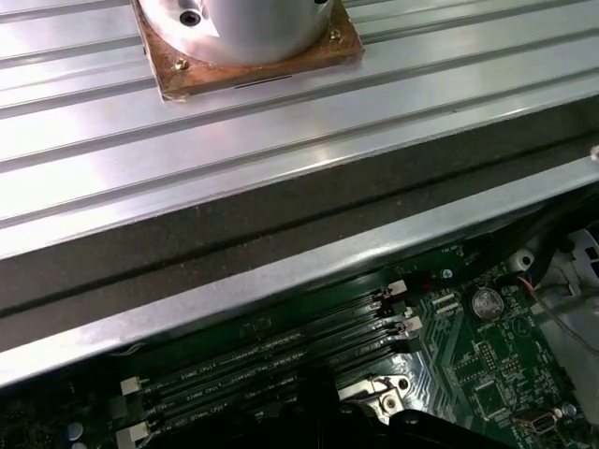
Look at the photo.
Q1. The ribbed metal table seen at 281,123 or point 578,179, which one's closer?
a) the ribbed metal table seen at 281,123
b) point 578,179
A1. b

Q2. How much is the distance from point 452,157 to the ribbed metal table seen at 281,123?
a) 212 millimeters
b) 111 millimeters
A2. a

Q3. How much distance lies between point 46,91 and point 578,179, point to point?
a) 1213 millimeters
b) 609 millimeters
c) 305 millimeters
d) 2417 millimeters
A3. c

